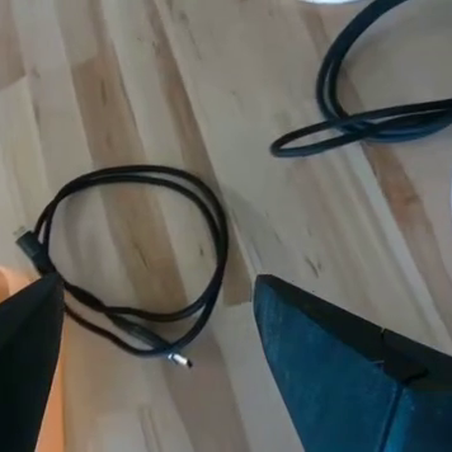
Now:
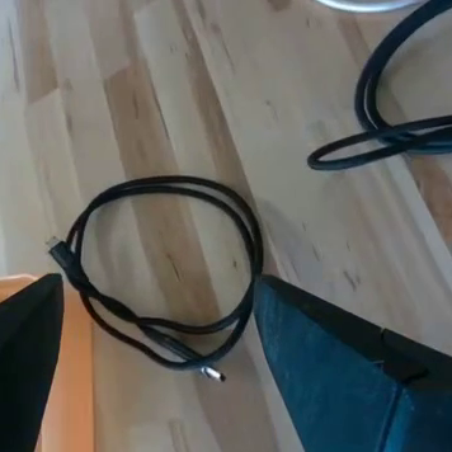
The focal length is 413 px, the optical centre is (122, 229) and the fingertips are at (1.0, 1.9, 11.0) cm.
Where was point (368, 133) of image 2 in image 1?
[328, 122]
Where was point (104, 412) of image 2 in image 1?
[73, 401]
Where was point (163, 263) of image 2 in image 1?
[131, 252]
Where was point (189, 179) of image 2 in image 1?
[157, 168]
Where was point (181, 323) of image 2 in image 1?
[150, 311]
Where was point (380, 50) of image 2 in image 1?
[339, 41]
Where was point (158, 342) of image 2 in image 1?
[126, 330]
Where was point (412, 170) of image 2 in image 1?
[368, 157]
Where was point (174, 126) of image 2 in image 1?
[142, 115]
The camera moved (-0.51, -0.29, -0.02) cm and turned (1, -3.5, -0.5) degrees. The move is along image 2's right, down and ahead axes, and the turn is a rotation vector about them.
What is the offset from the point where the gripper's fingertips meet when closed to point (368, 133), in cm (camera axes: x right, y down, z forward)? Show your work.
In image 1: (328, 122)
Lens distortion: small
With the camera's turn undone = (328, 122) rotated by (-1, 3.5, 0.5) degrees = (360, 128)
Shift in x = 360 - 368 = -8 px, too small to triangulate
Depth by eye ≈ 24.3 cm
Right of the camera ≈ 14.7 cm
Down from the camera ≈ -5.7 cm
Offset = (right, down, depth) - fingertips = (14.7, -5.7, 24.3) - (1.0, 1.9, 11.0) = (13.7, -7.6, 13.3) cm
Between the fingers? no
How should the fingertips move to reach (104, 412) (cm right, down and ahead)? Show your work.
In image 1: (73, 401)
Lens distortion: small
With the camera's turn undone = (73, 401) rotated by (-1, 3.5, 0.5) degrees = (97, 408)
Shift in x = 97 - 104 = -7 px, too small to triangulate
Depth by eye ≈ 29.9 cm
Right of the camera = (x - centre x) · depth / focal length = (104 - 122) · 29.9 / 413 = -1.3 cm
Down from the camera = (y - centre y) · depth / focal length = (412 - 229) · 29.9 / 413 = 13.2 cm
Offset = (right, down, depth) - fingertips = (-1.3, 13.2, 29.9) - (1.0, 1.9, 11.0) = (-2.3, 11.3, 18.9) cm
Between the fingers? no
